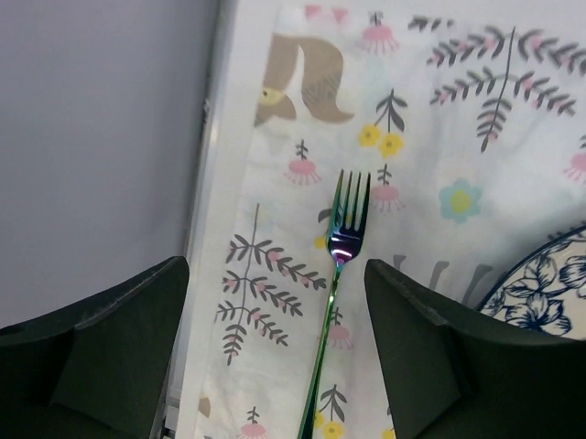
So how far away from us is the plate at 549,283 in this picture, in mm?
196
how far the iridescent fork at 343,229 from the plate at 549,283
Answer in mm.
119
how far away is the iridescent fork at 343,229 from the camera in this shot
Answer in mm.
231
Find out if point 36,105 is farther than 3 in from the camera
yep
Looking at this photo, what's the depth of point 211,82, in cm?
27.7
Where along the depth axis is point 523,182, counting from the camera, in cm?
20.4
